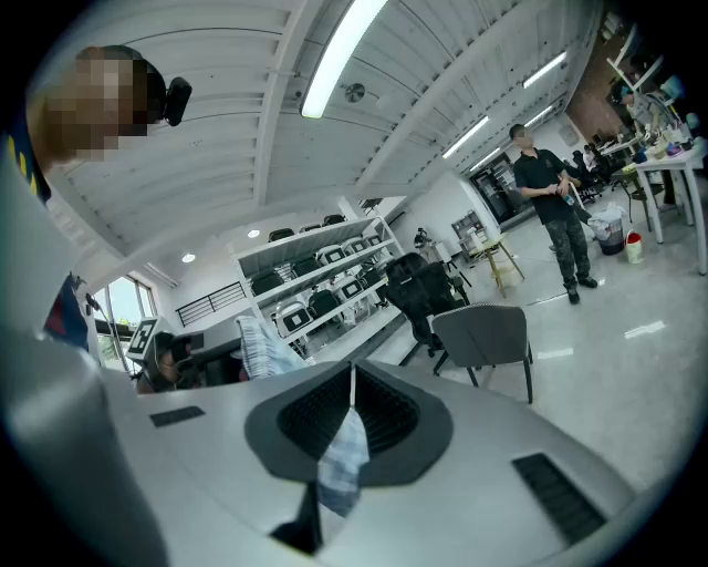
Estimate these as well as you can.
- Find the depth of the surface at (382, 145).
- Around 236.9 cm
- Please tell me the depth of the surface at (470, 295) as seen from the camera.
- Around 255.3 cm
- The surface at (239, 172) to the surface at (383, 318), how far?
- Around 253.8 cm
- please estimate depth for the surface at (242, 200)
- Around 202.6 cm
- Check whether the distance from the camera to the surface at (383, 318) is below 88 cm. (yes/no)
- No
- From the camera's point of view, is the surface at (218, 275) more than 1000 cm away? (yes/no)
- No
